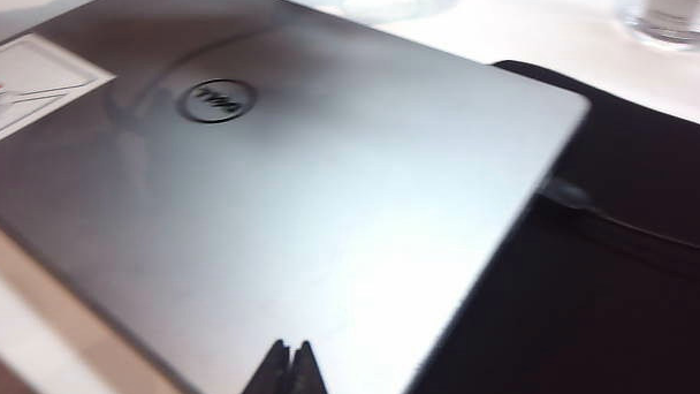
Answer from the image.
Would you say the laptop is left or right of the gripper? left
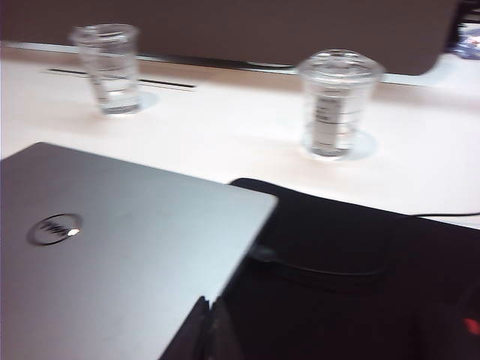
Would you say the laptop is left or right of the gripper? left
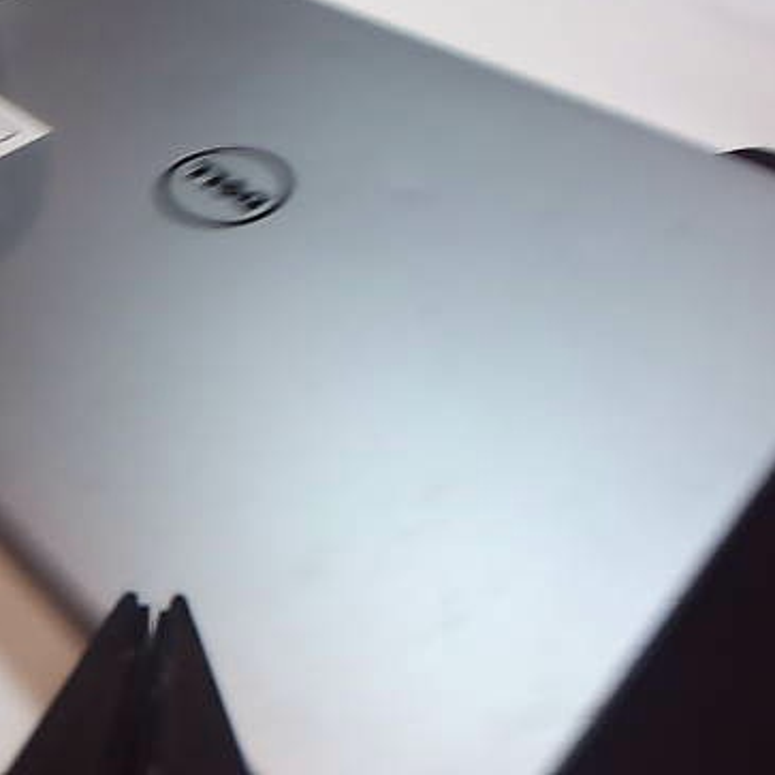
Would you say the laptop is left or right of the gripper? right
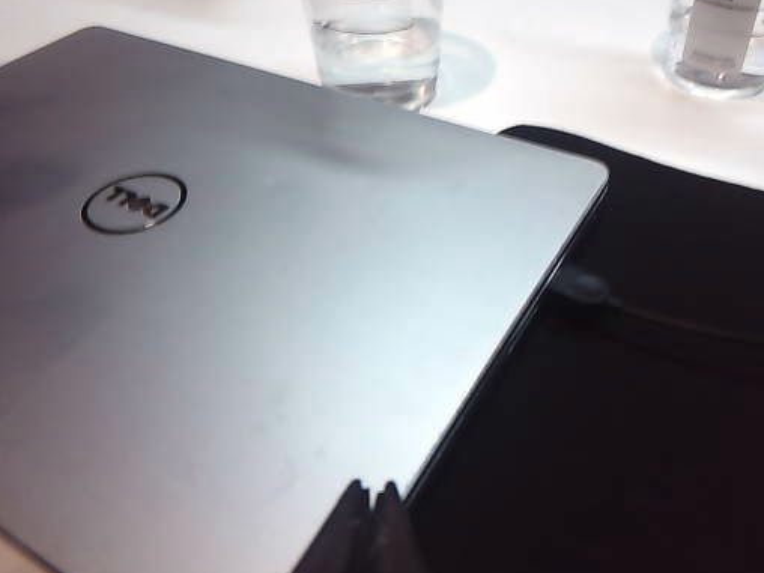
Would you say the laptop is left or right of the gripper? left
